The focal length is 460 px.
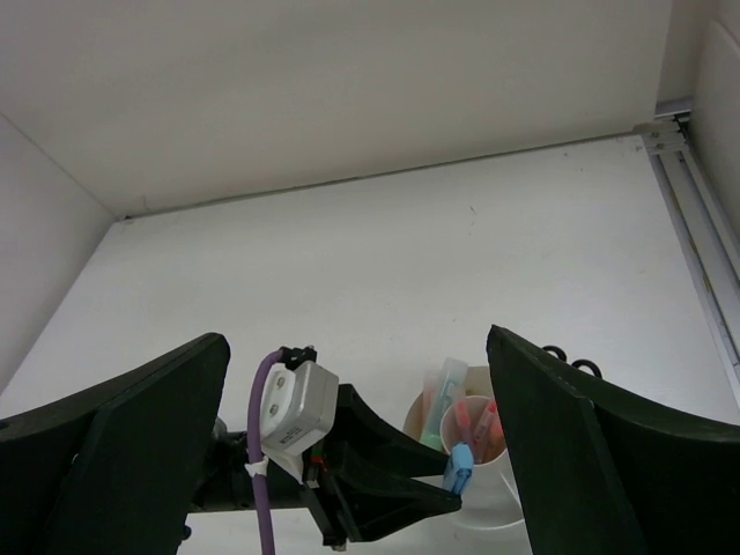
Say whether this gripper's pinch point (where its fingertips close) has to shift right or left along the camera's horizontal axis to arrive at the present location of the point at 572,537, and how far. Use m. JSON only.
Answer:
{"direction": "right", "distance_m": 0.044}

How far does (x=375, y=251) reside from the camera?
0.73 metres

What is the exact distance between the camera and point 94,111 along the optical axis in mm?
852

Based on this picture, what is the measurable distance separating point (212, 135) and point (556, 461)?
2.924 feet

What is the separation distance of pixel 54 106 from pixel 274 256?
52.2 centimetres

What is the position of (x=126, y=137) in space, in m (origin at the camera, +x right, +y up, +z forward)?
(-0.484, 0.283, 0.892)

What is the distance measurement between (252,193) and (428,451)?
0.74 metres

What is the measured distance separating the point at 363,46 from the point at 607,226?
0.44m

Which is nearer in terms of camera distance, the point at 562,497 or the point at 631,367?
the point at 562,497

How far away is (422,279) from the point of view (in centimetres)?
66.7

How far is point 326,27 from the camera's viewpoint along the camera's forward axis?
0.67 meters

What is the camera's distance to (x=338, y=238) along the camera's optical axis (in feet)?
2.55

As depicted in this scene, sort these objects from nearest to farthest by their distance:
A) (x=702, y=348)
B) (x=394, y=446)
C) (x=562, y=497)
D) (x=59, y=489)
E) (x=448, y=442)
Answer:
(x=59, y=489) → (x=562, y=497) → (x=394, y=446) → (x=448, y=442) → (x=702, y=348)

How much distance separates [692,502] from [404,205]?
2.427 ft

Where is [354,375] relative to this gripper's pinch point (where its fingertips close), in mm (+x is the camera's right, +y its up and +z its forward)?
(-19, -105, 454)

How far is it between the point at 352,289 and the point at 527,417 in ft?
1.94

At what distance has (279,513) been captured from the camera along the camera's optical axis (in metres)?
0.52

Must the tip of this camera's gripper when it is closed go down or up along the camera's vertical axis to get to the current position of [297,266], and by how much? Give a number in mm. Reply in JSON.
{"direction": "up", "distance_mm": 43}

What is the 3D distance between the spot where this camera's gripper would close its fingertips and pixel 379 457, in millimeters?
226

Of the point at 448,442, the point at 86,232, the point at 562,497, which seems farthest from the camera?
the point at 86,232

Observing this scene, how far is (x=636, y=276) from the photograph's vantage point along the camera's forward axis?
0.56 m

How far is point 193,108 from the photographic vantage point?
0.81 m

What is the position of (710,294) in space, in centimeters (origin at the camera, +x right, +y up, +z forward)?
(39.5, -1.6, 52.8)

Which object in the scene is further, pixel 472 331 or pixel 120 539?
pixel 472 331

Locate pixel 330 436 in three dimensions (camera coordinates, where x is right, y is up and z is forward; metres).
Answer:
(-0.029, -0.107, 0.315)

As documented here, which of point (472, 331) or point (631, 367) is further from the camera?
point (472, 331)

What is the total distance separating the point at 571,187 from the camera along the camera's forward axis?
683mm
